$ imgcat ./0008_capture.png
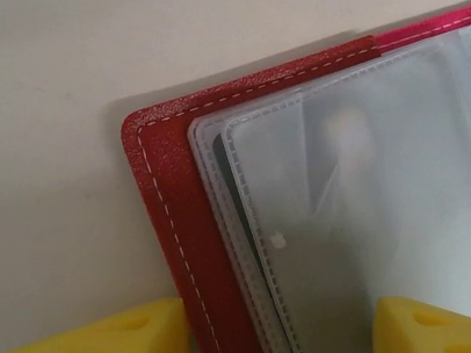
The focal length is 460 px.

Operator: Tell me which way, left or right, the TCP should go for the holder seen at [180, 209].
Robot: Left
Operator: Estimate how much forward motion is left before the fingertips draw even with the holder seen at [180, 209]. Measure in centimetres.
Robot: About 1.1 cm
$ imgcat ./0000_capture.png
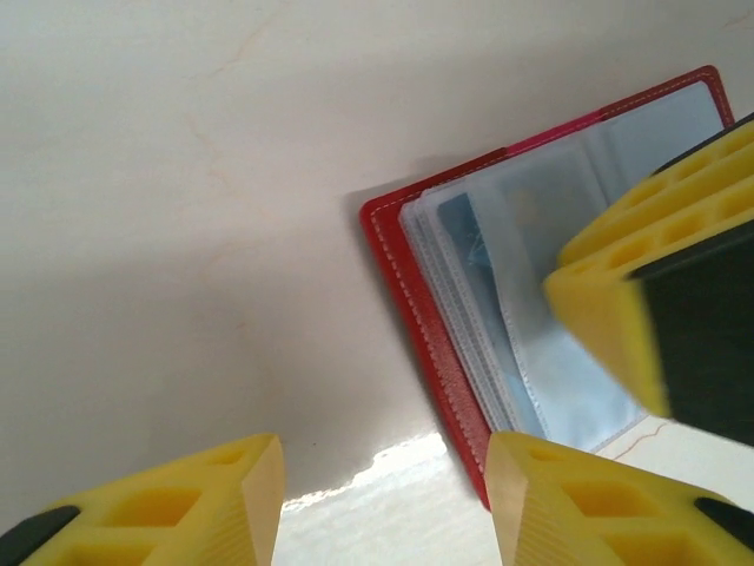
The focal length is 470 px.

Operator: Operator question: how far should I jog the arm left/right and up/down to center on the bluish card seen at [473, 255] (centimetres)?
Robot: Right: 2.8 cm / up: 1.7 cm
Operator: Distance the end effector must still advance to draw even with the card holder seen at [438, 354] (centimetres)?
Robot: About 5.0 cm
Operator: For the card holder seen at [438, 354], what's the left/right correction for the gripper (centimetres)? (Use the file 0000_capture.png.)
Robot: Right: 1.7 cm
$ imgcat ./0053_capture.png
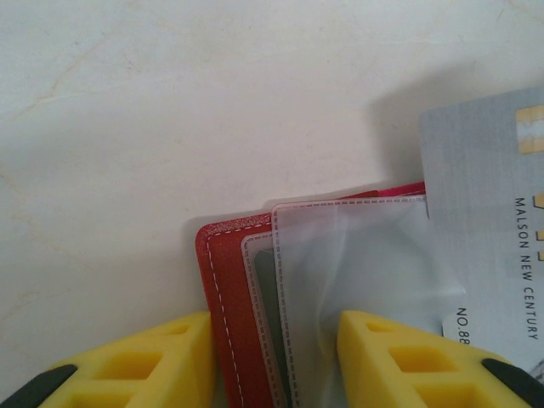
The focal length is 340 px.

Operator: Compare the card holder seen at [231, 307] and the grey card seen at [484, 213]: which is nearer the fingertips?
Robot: The card holder
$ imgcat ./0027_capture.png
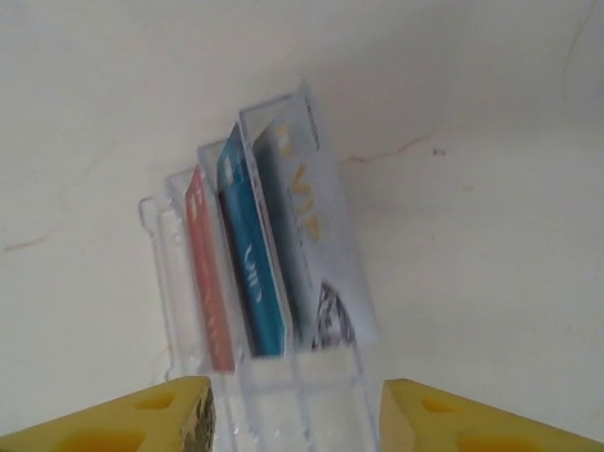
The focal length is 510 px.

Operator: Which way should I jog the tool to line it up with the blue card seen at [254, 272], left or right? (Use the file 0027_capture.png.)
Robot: Left
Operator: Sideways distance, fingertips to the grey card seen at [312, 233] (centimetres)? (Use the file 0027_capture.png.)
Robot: Right: 0.5 cm
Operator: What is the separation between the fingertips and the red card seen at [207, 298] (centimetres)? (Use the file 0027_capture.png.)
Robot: About 13.8 cm
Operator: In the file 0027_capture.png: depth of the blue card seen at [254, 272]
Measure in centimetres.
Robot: About 18.8 cm
